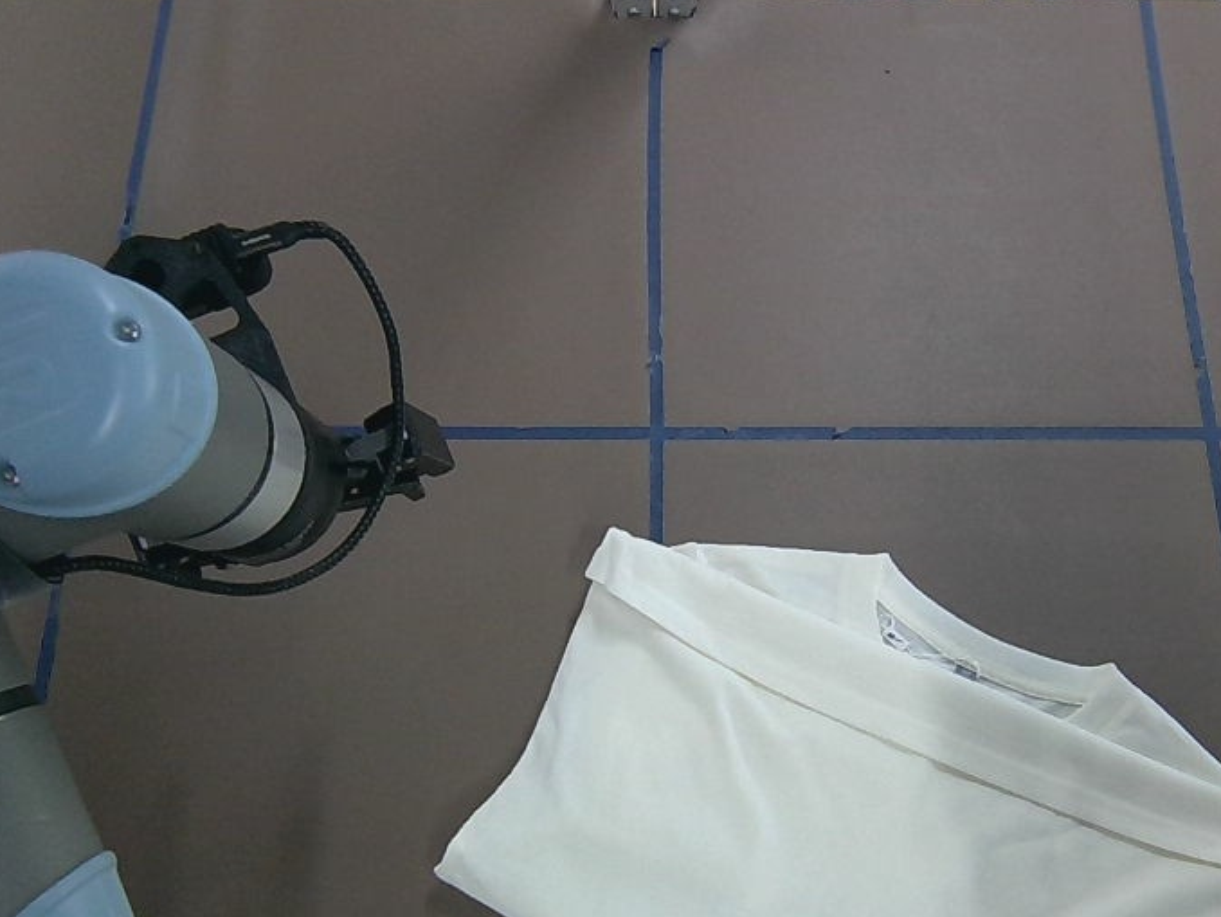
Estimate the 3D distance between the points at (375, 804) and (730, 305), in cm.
43.8
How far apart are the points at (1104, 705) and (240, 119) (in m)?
0.78
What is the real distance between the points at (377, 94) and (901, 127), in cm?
41.8
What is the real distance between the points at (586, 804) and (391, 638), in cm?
18.4
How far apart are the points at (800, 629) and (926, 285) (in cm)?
29.6
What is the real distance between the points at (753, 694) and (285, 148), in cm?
56.9
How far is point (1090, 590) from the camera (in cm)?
86.2
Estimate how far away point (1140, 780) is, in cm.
79.7
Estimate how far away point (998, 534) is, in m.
0.88
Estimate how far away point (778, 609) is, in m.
0.84
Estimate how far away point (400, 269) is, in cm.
94.4
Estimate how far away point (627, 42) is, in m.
1.02
